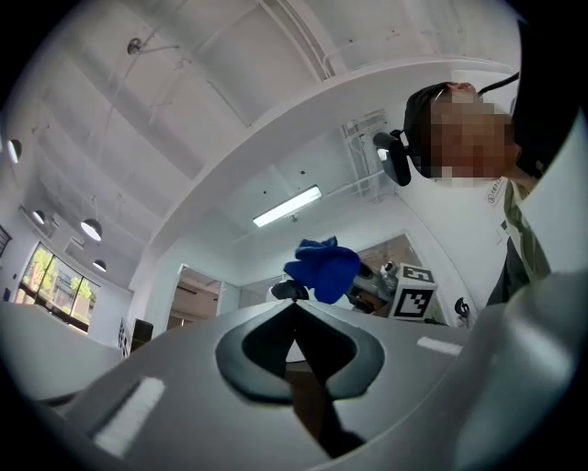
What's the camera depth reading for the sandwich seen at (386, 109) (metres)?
I don't see a sandwich.
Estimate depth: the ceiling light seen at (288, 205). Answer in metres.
~2.225 m
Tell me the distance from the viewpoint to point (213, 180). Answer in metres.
~0.873 m
